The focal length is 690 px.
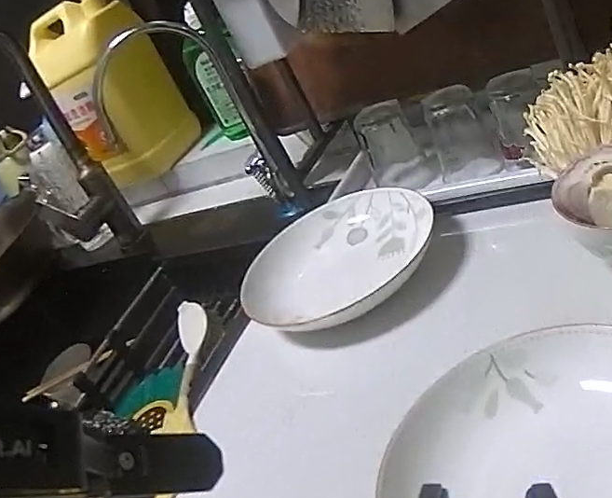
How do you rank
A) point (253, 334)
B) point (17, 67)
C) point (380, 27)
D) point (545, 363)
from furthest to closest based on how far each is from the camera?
point (17, 67)
point (253, 334)
point (380, 27)
point (545, 363)

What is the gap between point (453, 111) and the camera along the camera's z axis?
625 mm

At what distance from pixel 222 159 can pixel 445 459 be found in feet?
2.207

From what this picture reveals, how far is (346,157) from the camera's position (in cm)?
76.5

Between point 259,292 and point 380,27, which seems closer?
point 380,27

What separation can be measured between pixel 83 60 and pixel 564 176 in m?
0.730

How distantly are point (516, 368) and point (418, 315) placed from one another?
0.484 feet

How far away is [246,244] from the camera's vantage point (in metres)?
0.797

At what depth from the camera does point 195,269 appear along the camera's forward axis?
0.870 m

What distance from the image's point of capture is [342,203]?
0.672 metres

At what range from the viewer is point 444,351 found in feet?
1.581

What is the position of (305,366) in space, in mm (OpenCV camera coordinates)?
(-2, 94, 549)

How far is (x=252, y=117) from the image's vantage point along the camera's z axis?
0.633 m

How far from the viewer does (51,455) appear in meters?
0.155

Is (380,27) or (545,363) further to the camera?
(380,27)

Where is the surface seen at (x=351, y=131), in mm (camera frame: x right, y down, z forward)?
(47, -128, 744)

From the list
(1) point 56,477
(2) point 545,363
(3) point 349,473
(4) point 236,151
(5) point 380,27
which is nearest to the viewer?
(1) point 56,477

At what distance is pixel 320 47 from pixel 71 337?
753 millimetres

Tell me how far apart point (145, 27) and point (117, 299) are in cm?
44.4

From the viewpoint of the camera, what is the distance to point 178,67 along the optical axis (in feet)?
3.376

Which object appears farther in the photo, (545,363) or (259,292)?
(259,292)

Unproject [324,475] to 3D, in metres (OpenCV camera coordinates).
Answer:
(0.009, 0.149, 0.441)

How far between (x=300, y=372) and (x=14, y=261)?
2.174 ft
